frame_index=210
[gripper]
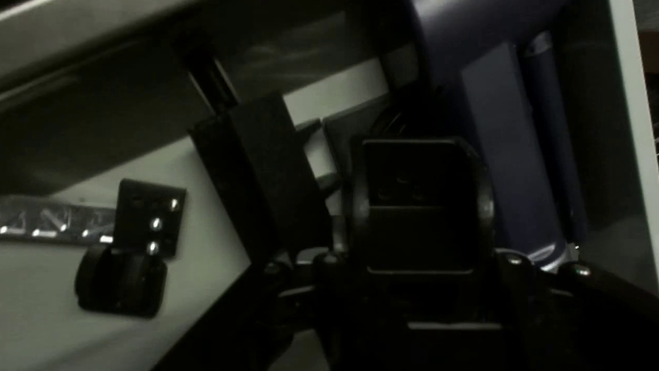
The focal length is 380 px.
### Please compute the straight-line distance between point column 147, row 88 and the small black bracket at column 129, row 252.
0.085 m

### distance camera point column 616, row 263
0.208 m

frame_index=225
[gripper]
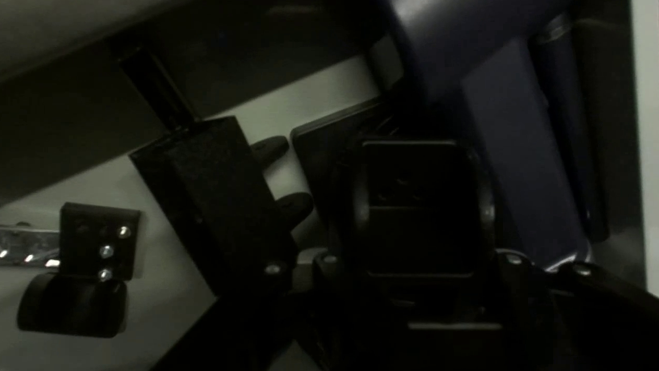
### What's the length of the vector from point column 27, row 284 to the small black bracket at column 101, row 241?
0.049 m

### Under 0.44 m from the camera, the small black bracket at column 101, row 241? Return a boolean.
true

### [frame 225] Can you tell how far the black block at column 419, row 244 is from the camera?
0.133 m

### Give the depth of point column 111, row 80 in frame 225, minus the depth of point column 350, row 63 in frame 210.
-0.041 m

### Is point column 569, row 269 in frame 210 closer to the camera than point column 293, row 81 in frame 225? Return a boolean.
true

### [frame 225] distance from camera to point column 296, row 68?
0.171 m

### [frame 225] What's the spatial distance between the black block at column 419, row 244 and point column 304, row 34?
0.101 m

